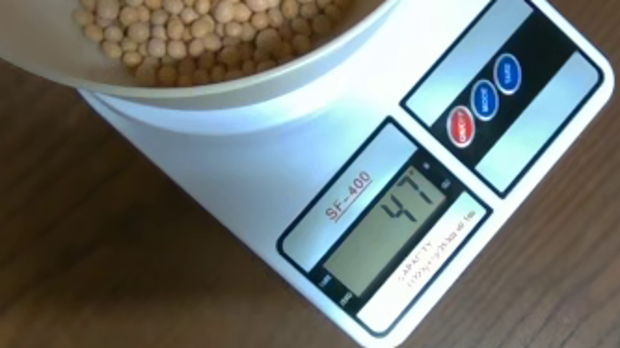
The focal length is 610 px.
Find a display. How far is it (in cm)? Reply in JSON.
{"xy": [412, 198], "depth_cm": 23.9}
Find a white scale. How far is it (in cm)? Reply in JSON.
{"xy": [367, 194], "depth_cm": 23.7}
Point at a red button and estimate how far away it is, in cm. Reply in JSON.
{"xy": [462, 129], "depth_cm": 24.2}
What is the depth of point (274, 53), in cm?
21.4
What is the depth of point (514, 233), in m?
0.255
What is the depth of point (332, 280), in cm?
23.4
